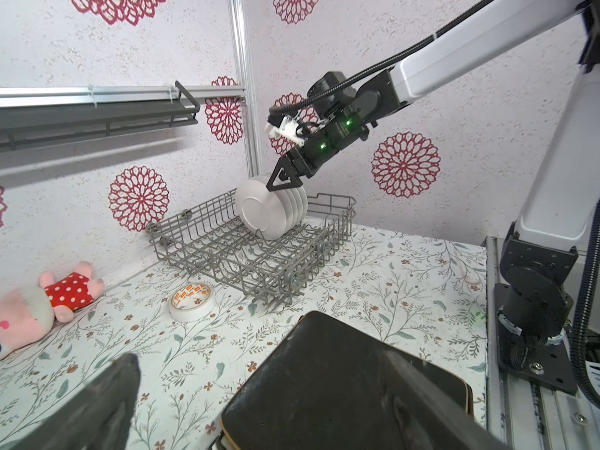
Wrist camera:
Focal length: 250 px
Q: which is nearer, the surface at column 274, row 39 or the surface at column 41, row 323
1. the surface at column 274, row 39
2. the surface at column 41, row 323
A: 2
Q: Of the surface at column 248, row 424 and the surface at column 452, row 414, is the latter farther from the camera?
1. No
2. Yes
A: 1
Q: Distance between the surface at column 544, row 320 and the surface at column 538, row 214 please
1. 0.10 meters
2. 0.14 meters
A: 2
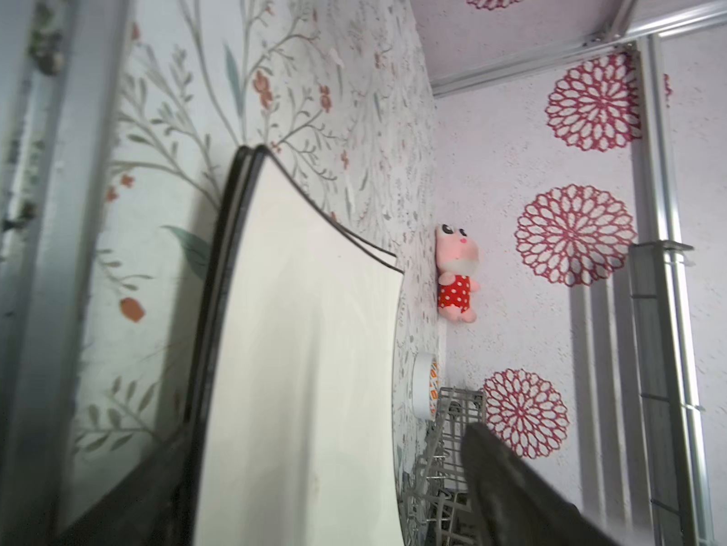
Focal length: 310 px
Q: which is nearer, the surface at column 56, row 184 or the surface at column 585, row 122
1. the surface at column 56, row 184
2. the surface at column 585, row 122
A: 1
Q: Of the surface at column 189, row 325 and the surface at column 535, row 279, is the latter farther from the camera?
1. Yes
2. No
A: 1
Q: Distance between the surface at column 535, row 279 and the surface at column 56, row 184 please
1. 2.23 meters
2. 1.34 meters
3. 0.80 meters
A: 3
